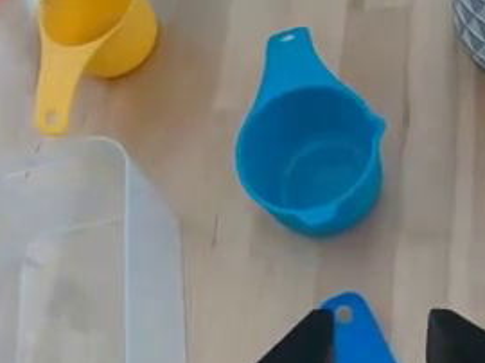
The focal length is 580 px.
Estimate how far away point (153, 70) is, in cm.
45.3
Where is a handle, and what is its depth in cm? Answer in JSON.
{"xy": [61, 60], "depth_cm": 41.3}
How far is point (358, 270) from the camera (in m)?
0.358
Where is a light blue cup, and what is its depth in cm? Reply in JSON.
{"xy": [309, 166], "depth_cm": 37.3}
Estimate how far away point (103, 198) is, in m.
0.419
